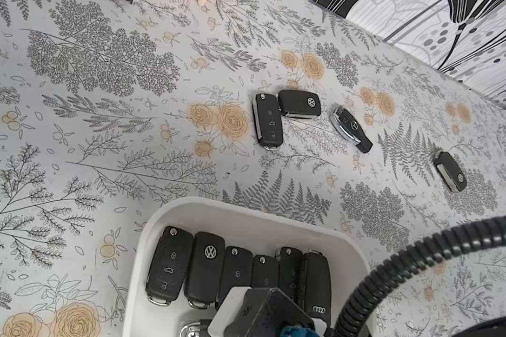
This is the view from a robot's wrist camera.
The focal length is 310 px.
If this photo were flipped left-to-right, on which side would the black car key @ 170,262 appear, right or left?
right
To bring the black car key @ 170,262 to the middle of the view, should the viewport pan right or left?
left
